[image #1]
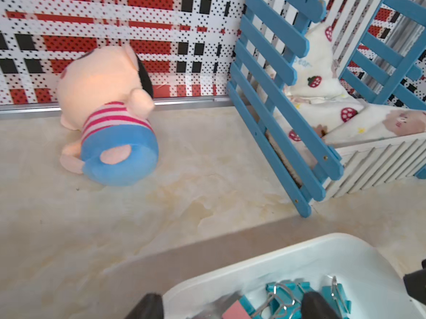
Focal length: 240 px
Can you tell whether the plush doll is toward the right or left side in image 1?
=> left
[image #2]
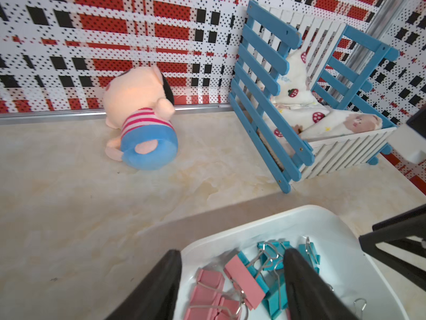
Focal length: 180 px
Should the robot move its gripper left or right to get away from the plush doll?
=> right
